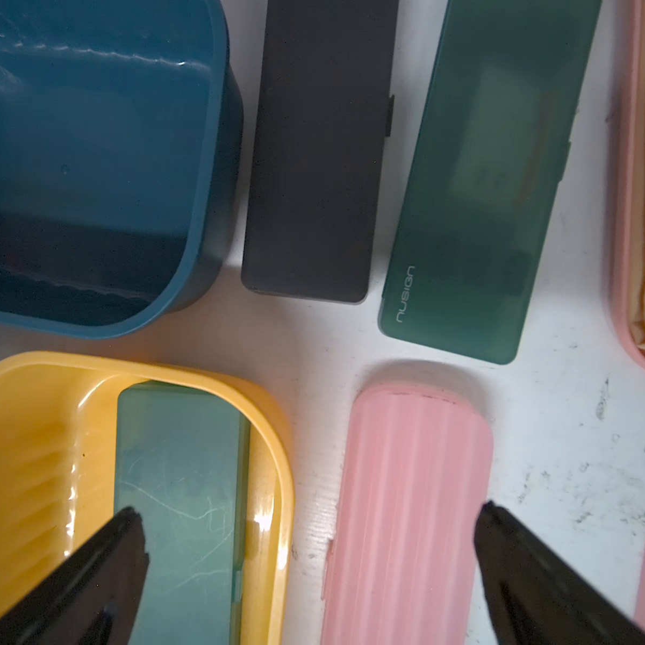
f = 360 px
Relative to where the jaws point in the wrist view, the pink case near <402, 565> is 11cm down.
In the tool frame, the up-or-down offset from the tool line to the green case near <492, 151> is 8cm up.
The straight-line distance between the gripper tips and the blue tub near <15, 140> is 27cm.
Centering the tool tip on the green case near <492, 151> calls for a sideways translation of 9cm right.
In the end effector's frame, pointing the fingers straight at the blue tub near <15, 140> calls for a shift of 19cm left and 8cm up.
